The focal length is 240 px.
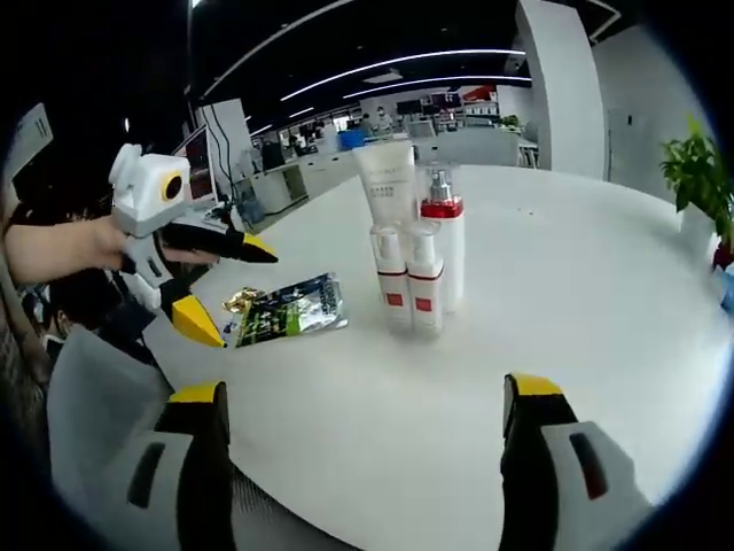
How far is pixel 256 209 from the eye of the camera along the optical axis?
11.229 ft

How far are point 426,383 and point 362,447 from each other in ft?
0.26

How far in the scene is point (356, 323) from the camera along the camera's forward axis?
28.5 centimetres

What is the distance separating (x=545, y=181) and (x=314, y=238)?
0.77m

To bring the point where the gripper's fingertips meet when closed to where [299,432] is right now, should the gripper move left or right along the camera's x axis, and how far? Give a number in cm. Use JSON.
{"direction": "left", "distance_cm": 7.1}

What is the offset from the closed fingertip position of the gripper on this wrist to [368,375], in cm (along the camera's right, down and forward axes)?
(-0.8, 4.3, 9.2)

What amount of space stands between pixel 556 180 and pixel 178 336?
1149 mm

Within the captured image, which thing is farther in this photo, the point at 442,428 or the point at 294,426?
the point at 294,426

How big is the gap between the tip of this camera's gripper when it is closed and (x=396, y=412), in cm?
8.5

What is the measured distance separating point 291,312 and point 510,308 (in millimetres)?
284

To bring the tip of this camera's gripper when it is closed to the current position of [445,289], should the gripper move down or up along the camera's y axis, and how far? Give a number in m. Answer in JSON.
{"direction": "up", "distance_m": 0.039}

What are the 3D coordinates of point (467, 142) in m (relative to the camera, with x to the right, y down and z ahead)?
(0.497, -0.643, 0.981)

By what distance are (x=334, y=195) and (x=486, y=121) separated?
15.998ft

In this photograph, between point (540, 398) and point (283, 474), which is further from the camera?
point (283, 474)

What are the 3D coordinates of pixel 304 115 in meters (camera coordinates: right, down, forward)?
(-1.367, -3.544, 4.416)

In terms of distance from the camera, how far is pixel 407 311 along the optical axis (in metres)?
0.23

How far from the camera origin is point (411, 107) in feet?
13.60

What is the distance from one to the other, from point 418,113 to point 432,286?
5294mm

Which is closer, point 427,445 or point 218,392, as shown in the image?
point 218,392

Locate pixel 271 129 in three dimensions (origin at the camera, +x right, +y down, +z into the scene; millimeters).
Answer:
(-2135, -3277, 4435)

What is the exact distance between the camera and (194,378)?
0.807 feet

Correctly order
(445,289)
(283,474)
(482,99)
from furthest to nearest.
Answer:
(482,99)
(445,289)
(283,474)

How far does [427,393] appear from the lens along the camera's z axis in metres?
0.19

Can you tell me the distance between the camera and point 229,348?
0.29 metres

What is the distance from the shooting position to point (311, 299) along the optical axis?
1.113ft

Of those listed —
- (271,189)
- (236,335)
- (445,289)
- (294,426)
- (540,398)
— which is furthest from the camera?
(271,189)

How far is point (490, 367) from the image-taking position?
0.19m
